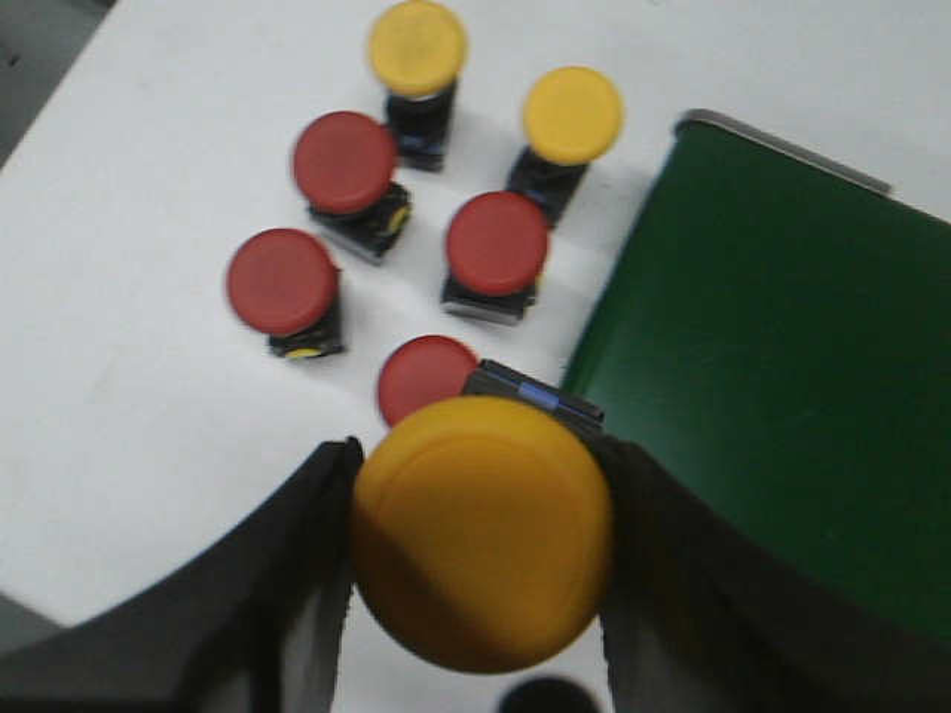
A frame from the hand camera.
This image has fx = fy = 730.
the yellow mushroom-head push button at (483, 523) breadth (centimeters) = 3.8
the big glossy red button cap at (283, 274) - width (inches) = 1.5
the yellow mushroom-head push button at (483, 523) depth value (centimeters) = 10.3
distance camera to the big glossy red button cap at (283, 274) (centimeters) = 25.5
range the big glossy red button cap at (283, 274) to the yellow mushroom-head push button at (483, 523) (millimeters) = 173
